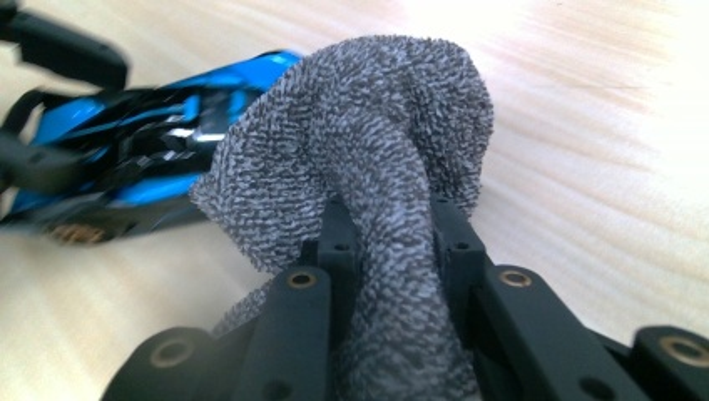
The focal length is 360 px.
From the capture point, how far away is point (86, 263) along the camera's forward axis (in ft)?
0.51

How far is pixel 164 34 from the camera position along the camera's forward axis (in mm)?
226

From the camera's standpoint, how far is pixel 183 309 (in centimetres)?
13.8

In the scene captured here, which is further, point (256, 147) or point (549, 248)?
point (549, 248)

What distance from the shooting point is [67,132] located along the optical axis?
0.15m

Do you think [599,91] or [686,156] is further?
[599,91]

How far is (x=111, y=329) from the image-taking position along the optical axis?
13.8cm

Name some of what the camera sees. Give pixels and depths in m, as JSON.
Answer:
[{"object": "bunched grey cloth", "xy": [377, 151], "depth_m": 0.079}]

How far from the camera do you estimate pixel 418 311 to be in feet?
0.21

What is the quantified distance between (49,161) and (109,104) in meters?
0.04

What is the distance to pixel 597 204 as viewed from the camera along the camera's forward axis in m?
0.13

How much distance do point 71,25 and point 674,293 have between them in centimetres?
35.7

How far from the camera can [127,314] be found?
0.14 meters

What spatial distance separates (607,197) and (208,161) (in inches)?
5.91

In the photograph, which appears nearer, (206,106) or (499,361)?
(499,361)

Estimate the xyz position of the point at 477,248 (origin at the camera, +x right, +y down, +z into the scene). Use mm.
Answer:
(24, 9, 69)

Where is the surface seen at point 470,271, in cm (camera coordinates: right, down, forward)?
(2.2, 1.4, 6.9)

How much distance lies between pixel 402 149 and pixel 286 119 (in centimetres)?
2.8
